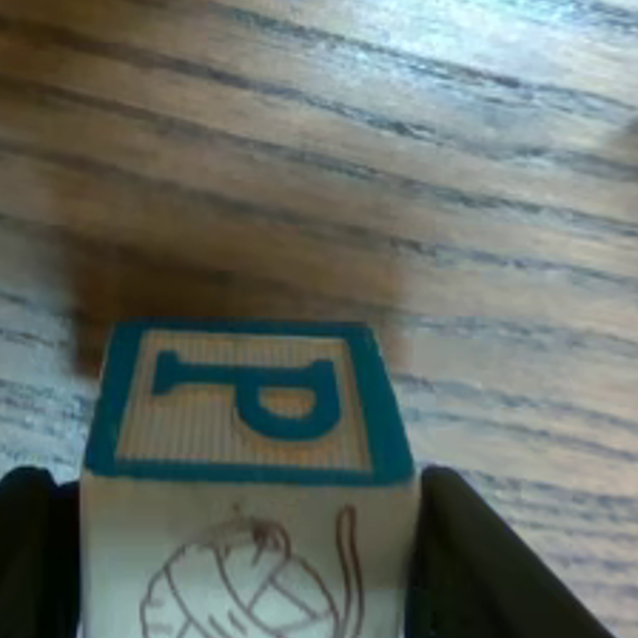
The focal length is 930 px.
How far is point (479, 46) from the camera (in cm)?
9.5
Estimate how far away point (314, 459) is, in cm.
8.4
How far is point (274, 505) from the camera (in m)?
0.081
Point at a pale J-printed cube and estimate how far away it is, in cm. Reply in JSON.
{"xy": [249, 479], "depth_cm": 8.2}
